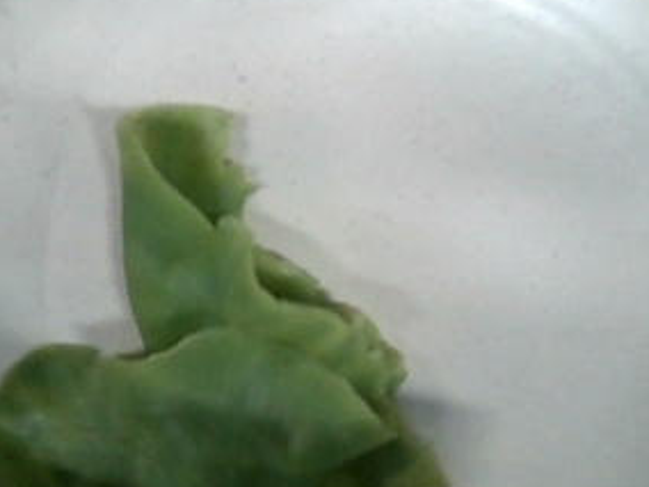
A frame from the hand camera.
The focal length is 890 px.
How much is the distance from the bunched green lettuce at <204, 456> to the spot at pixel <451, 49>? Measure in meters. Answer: 0.07
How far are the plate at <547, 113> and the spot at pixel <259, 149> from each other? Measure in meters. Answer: 0.04
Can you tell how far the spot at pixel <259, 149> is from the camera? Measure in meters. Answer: 0.14
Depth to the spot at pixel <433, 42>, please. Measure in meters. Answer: 0.13
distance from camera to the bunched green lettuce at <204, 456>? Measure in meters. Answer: 0.14
